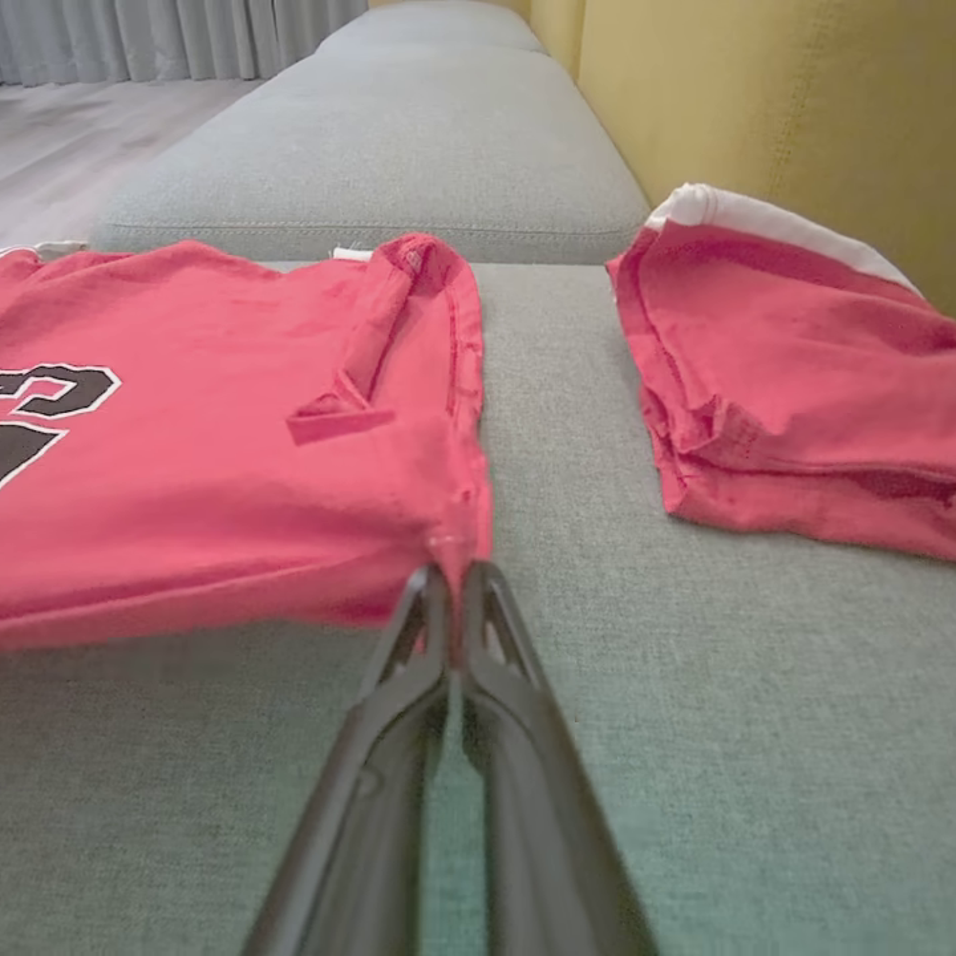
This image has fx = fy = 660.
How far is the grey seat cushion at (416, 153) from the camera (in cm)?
70.4
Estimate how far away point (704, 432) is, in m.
0.226
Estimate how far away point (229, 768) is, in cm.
15.7
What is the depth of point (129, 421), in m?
0.214
